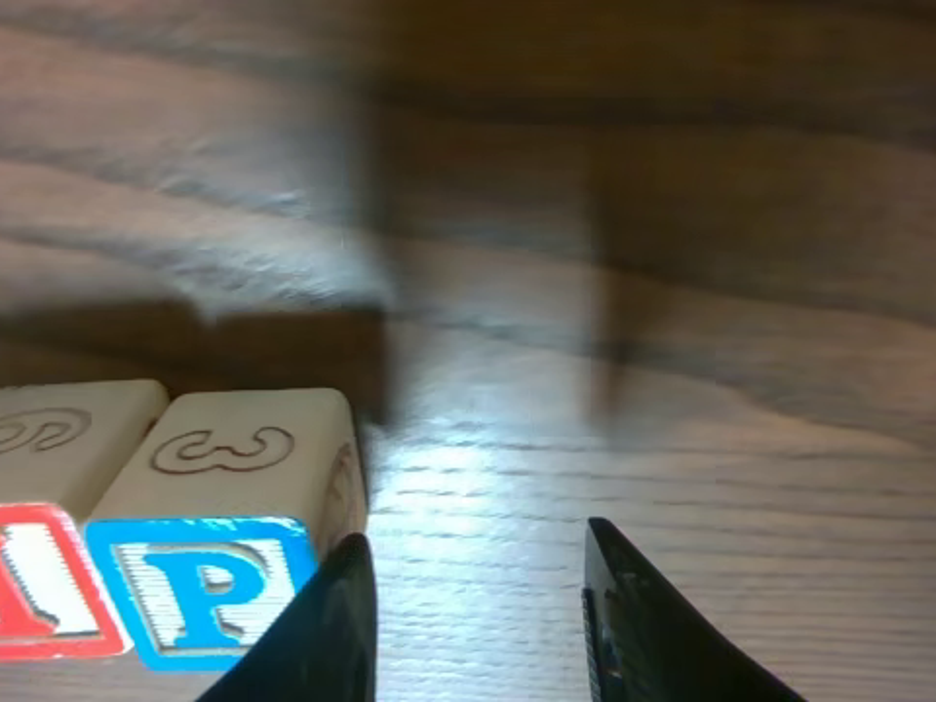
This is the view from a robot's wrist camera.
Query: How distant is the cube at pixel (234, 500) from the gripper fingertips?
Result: About 0.035 metres.
